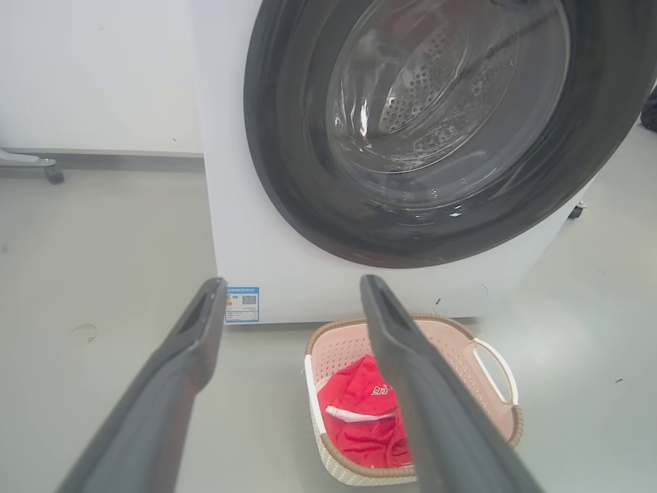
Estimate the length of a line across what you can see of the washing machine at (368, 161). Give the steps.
Physical size ≈ 49.9 cm
Edges: (204, 161), (604, 161)
Size in pixels = 604 - 204 = 400 px
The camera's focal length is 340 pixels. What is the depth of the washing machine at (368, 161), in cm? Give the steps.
Distance from the camera = focal length * physical size / size in pixels = 340 * 49.9 / 400 = 42.4 cm
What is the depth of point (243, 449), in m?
0.543
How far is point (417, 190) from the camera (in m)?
0.498
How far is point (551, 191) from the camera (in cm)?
43.5
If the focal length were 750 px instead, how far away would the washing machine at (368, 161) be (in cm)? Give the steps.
Distance from the camera = focal length * physical size / size in pixels = 750 * 49.9 / 400 = 93.6 cm
